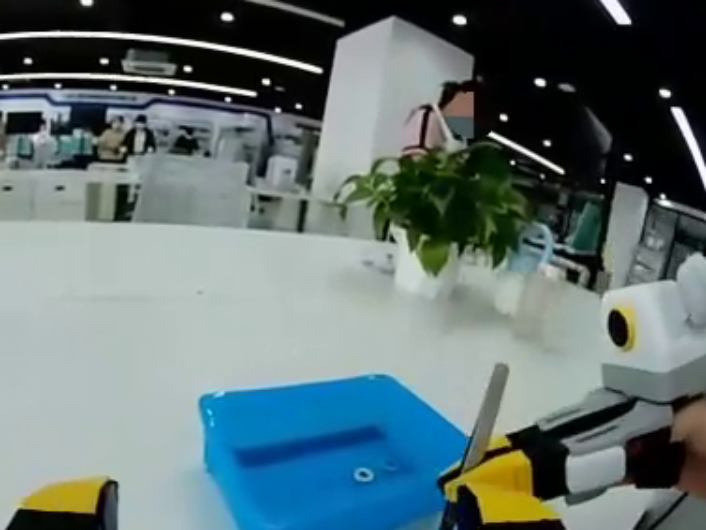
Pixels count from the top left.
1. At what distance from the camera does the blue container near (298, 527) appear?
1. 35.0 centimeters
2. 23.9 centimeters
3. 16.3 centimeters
3
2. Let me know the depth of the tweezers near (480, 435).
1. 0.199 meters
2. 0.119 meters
1
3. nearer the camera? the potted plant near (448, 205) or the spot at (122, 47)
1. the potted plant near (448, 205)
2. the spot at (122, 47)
1
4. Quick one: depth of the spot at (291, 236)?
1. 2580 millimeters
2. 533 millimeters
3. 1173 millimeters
3
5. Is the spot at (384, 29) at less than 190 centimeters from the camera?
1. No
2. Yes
1
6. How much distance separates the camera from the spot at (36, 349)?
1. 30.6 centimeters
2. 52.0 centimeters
1
